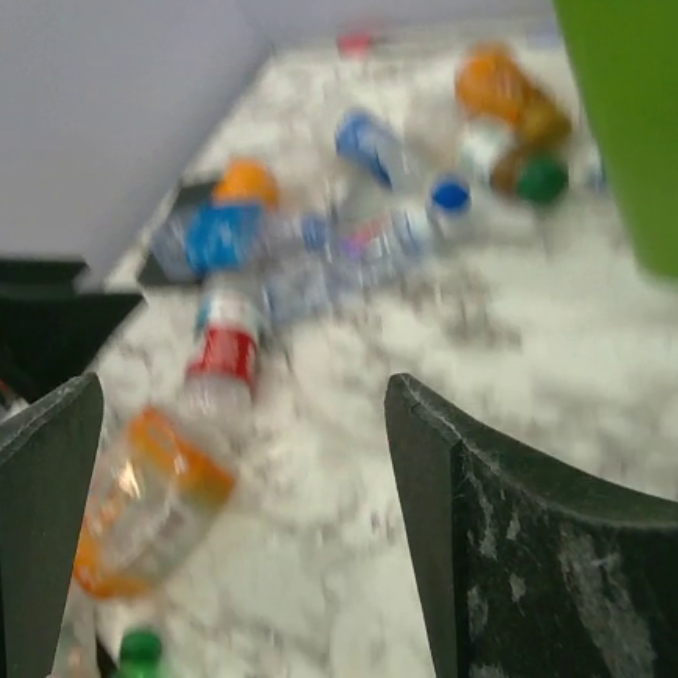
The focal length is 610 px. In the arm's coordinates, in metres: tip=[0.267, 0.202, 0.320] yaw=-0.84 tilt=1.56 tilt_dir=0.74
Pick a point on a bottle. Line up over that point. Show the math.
Bottle: at (496, 158)
Where the gripper would land: (540, 629)
Gap right in the picture ~ 0.071 m, ignoring height (the point only appears left of the landing spot because of the viewpoint)
Gap up in the picture ~ 0.337 m
Picture right, in the arm's axes = (cos(yaw), sin(yaw)) = (cos(-0.84), sin(-0.84)) = (0.667, -0.745)
Picture up, in the arm's axes = (-sin(yaw), cos(yaw)) = (0.745, 0.667)
Move = gap right * picture right + gap up * picture up = 0.071 * (0.667, -0.745) + 0.337 * (0.745, 0.667) = (0.298, 0.172) m
Target = tip + move = (0.267, 0.202) + (0.298, 0.172) = (0.565, 0.374) m
Distance to move = sqrt(0.298**2 + 0.172**2) = 0.344 m
Lined up before the move (within 0.02 m)? 0.344 >= 0.02, so no
